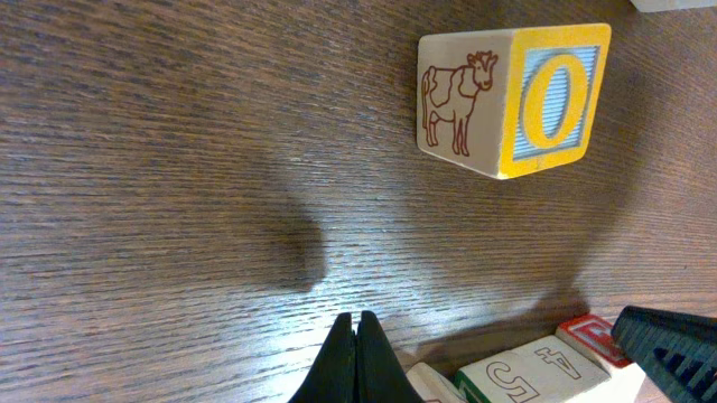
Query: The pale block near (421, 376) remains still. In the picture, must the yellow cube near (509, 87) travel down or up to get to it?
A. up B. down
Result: B. down
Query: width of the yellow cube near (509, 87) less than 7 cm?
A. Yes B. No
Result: A. Yes
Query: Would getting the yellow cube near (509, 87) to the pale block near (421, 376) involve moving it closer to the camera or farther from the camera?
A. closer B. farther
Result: B. farther
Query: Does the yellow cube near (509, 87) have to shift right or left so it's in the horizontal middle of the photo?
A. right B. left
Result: B. left
